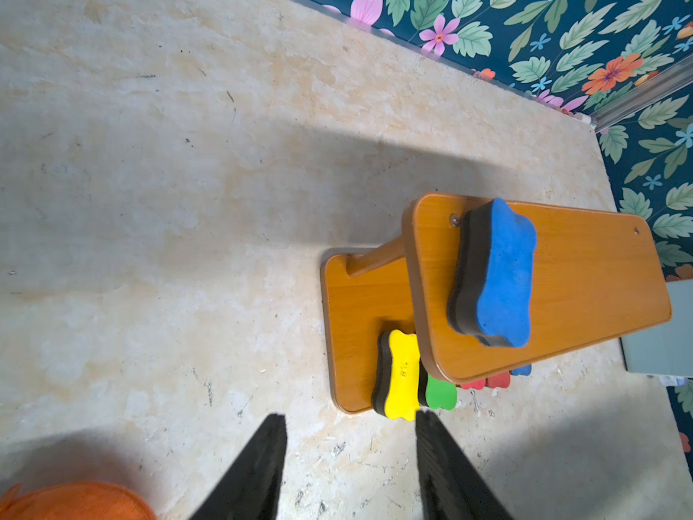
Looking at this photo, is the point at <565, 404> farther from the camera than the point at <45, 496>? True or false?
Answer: True
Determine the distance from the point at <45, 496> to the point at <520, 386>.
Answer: Between the point at <45, 496> and the point at <520, 386>, the distance is 0.438 m.
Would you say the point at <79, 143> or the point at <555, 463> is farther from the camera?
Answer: When the point at <79, 143> and the point at <555, 463> are compared by camera distance, the farther is the point at <555, 463>.
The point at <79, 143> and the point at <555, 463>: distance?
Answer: The estimated distance from the point at <555, 463> to the point at <79, 143> is 0.591 m.
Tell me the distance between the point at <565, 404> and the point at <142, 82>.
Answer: The 3D distance between the point at <565, 404> and the point at <142, 82> comes to 0.603 m.
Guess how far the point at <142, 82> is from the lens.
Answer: The depth of the point at <142, 82> is 0.255 m.
